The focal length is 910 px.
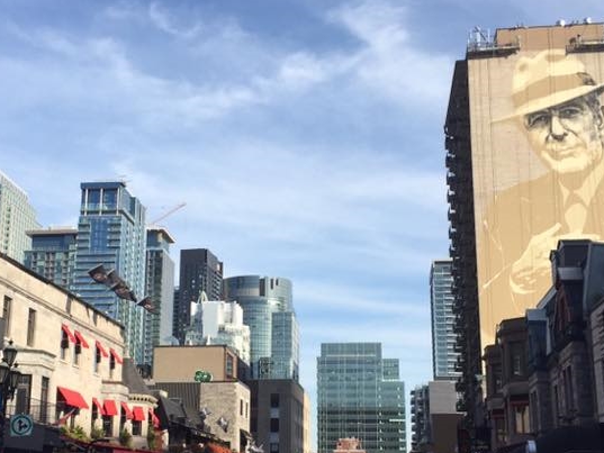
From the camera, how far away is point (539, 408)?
45.1m

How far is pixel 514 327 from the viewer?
51.2 meters

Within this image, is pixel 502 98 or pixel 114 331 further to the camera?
pixel 502 98

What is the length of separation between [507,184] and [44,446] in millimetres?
51117

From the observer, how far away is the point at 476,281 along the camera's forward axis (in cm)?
7549

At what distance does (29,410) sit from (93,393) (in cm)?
980

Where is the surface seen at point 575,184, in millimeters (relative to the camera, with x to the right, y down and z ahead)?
(22787, -3448, 77169)

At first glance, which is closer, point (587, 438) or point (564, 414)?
point (587, 438)

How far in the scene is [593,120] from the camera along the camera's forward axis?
7935 cm

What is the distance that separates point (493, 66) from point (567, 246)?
41.1 metres

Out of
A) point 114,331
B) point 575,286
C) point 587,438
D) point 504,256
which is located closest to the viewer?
point 587,438

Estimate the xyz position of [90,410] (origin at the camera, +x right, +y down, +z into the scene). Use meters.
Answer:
(-10.76, 9.39, 45.53)

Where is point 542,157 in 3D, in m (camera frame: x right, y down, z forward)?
(20.26, -5.76, 77.86)

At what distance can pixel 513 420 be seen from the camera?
50.4 metres

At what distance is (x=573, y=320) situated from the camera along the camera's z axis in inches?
1483

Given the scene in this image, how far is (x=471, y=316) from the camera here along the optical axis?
7918 centimetres

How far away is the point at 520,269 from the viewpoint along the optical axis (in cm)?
7468

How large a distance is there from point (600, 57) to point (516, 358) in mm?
39988

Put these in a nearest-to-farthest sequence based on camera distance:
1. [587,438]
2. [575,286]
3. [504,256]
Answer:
1. [587,438]
2. [575,286]
3. [504,256]

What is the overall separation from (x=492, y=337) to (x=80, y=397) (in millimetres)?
38678

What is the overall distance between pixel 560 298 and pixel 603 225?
38.4 metres

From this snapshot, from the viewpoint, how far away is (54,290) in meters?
42.6

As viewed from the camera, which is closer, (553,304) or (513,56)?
(553,304)
